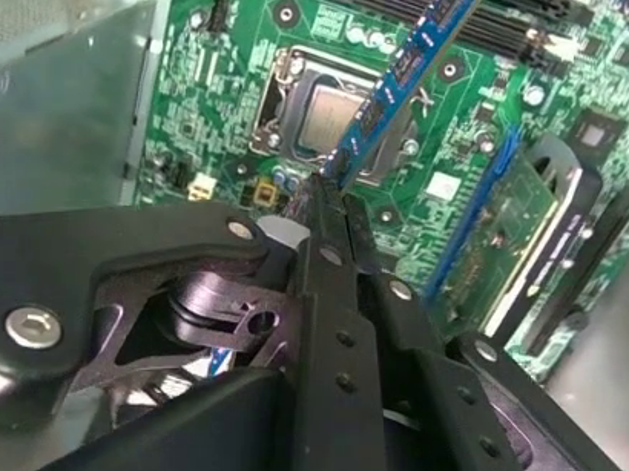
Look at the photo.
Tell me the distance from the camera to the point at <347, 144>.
Roughly 18.2 centimeters.
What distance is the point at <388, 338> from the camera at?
Roughly 11.4 centimeters.
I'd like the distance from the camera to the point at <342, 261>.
Roughly 13.2 centimeters.
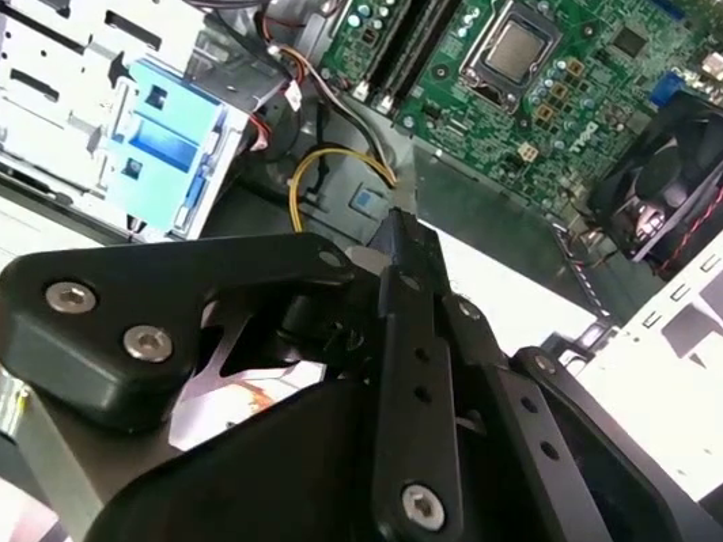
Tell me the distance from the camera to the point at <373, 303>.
Roughly 11.8 centimeters.
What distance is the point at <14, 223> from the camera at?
Roughly 31.0 centimeters.
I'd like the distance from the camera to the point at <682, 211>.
Roughly 28.9 centimeters.
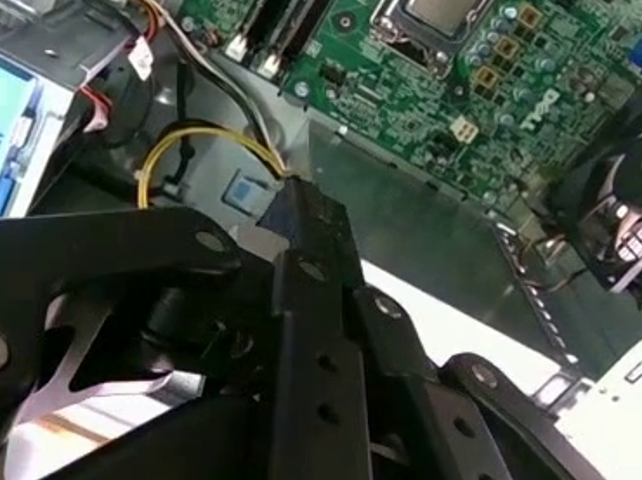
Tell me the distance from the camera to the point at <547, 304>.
Roughly 36.1 centimeters.
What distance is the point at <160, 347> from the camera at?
Roughly 11.6 centimeters.
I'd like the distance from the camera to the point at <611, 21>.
Roughly 38.2 centimeters.
